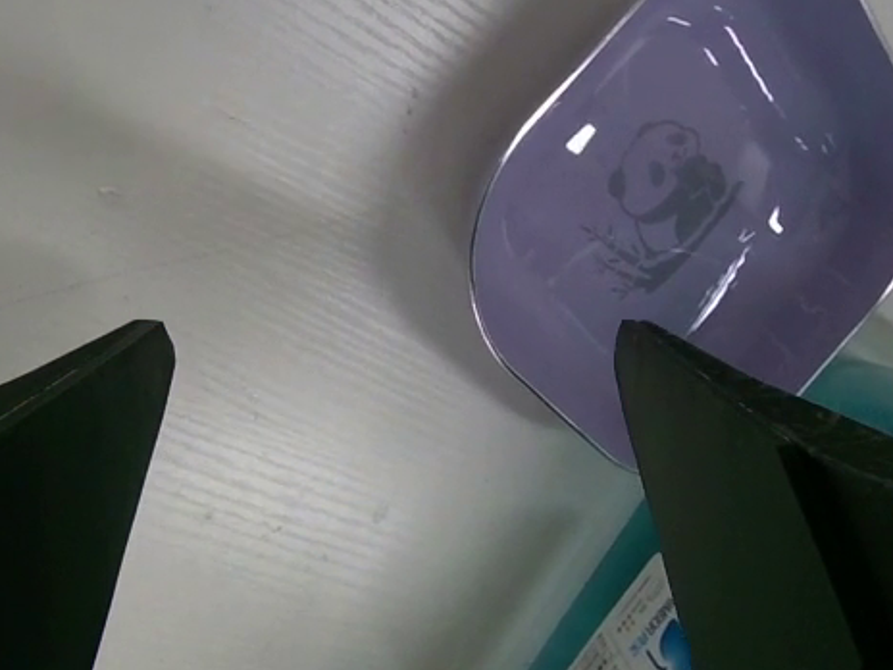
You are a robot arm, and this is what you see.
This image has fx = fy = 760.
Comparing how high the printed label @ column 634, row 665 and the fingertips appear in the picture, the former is lower.
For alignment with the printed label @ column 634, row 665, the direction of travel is right.
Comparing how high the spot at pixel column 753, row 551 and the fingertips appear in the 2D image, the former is lower.
